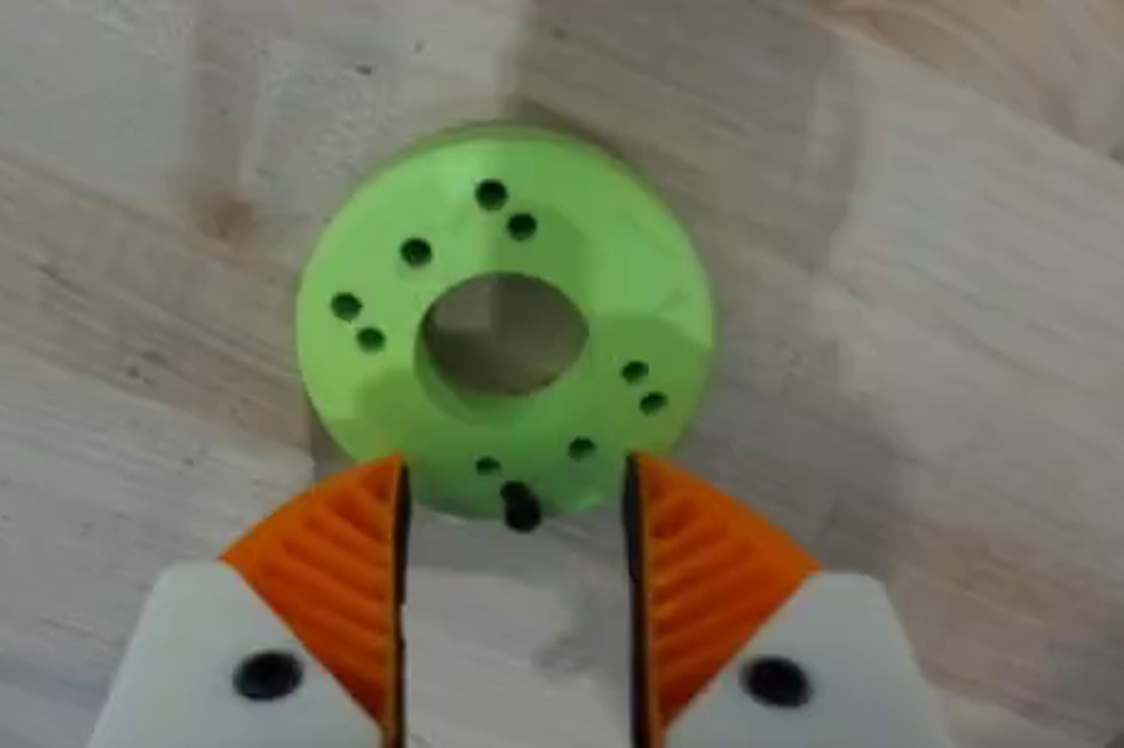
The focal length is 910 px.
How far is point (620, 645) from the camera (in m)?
0.256
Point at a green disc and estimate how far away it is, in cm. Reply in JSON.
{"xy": [503, 199], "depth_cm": 17.7}
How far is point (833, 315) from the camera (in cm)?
20.6
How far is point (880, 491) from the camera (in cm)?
22.8
